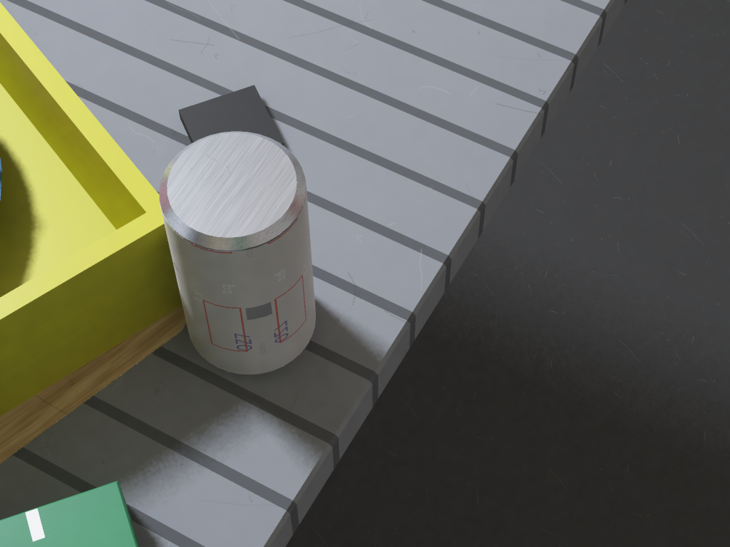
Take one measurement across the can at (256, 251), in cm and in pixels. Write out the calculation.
Real size ≈ 6.4 cm
Endpoints: (172, 259), (310, 247)
Apparent size = √((310 − 172)² + (259 − 247)²) = 139 px
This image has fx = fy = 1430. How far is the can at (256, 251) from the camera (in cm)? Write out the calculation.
Distance = focal length × real size / apparent size = 1430 × 6.4 / 139 = 65.8 cm
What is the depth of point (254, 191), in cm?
63.5
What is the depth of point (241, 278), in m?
0.642
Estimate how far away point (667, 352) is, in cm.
173.2
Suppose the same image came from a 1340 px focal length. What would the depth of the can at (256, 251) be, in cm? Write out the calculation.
Distance = focal length × real size / apparent size = 1340 × 6.4 / 139 = 61.7 cm
